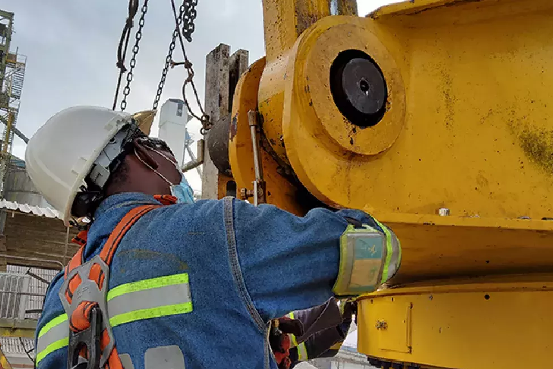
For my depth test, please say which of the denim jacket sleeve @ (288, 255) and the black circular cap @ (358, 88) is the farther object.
black circular cap
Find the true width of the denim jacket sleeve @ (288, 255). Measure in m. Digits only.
0.233
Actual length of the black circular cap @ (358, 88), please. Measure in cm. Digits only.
18.2
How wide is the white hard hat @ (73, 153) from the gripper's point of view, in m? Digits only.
0.203
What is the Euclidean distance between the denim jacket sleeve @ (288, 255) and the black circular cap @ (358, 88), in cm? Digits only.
51.2
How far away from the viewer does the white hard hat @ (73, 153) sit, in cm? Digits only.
149.9
